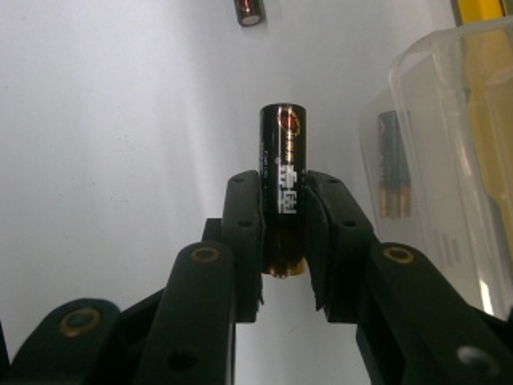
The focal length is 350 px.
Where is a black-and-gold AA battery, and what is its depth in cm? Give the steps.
Pixel: (281, 116)
Edge pixels: (282, 105), (282, 276)
Apparent size = 276 - 105 = 171 px
Real size ≈ 4.6 cm
Depth = focal length · real size / apparent size = 350 · 4.6 / 171 = 9.4 cm
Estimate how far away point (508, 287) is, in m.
0.20
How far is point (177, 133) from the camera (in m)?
0.19
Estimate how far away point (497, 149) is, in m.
0.17
